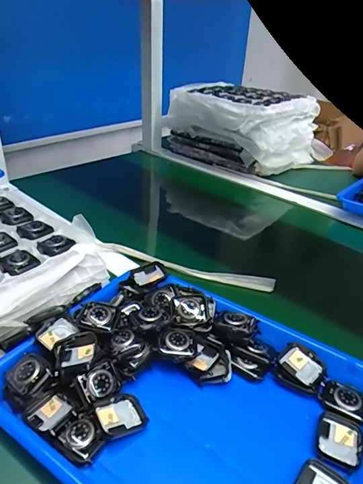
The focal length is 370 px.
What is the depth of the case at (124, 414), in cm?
33.6
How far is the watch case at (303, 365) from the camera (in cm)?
38.8
